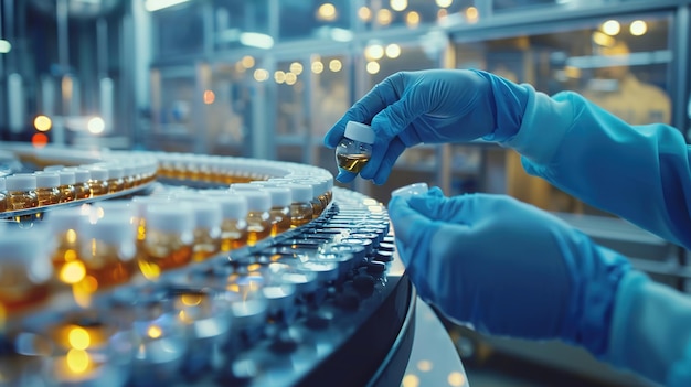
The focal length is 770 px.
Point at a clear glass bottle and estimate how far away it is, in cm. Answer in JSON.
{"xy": [166, 238], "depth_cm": 47.9}
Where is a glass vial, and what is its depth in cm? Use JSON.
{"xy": [232, 221], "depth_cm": 53.4}
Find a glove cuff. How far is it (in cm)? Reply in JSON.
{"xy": [542, 126], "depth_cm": 72.6}
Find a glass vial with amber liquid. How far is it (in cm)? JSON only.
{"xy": [354, 147], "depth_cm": 68.5}
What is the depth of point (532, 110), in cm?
72.4
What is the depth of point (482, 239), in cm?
48.5
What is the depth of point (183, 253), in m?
0.48
